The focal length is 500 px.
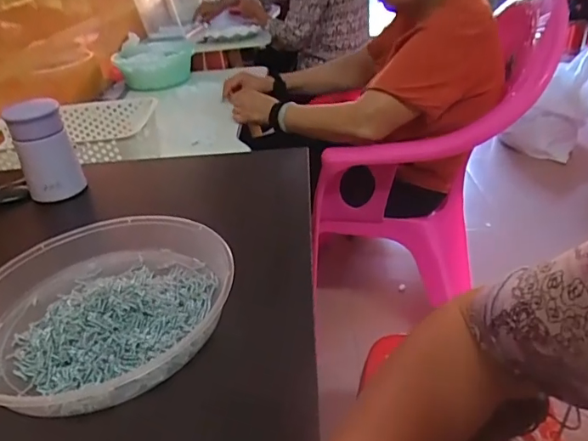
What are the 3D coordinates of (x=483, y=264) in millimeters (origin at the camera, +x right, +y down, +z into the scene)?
(745, 173, 1949)

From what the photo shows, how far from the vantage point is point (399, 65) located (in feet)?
3.106

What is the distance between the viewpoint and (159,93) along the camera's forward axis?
1.528 m

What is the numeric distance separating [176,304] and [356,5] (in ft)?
5.993

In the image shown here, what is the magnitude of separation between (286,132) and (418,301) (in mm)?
674

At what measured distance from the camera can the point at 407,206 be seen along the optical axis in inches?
52.83

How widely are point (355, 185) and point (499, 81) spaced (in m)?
0.404

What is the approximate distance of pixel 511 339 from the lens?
297mm

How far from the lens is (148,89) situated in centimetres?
152.9

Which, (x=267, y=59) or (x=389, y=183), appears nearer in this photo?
(x=389, y=183)

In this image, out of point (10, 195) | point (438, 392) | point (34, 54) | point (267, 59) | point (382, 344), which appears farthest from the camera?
point (267, 59)

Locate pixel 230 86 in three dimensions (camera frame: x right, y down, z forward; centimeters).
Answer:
(-17.0, -36.2, 132.3)

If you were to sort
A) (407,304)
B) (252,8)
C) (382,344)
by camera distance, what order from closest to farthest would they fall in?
(382,344) < (407,304) < (252,8)

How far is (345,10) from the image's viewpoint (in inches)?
74.17

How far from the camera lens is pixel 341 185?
42.64 inches

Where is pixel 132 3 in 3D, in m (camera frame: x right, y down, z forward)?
(-0.650, -0.871, 1.962)

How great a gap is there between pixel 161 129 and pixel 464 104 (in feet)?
2.142

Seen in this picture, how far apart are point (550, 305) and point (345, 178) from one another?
79.5cm

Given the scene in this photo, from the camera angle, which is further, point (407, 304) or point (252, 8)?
point (252, 8)

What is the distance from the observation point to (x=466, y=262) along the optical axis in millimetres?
1278

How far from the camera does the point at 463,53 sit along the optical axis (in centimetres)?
94.0

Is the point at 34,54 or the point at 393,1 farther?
the point at 34,54

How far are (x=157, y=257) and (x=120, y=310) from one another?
100mm
